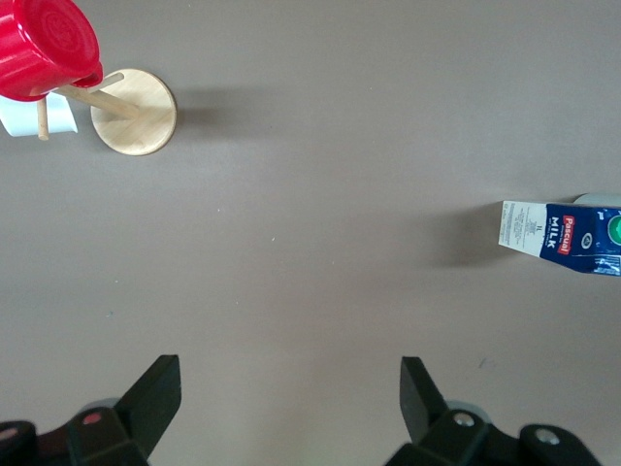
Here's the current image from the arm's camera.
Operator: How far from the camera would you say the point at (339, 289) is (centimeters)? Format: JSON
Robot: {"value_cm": 61.1}
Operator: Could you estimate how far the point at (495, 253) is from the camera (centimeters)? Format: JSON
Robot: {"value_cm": 60.4}
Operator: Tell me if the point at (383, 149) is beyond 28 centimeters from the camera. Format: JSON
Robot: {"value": true}
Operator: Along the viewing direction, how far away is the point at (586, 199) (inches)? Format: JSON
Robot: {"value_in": 22.4}
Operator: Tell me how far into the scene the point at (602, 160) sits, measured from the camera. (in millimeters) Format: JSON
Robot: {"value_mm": 583}
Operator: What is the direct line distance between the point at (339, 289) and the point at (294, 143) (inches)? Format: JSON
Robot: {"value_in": 9.5}
